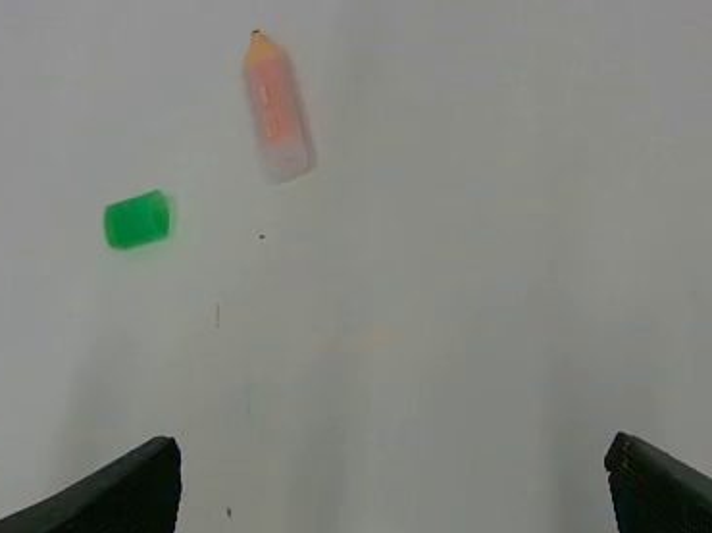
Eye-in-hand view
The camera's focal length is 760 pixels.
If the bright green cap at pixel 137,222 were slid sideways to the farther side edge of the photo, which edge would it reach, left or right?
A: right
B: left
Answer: A
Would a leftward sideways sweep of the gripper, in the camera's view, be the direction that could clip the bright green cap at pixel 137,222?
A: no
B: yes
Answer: B
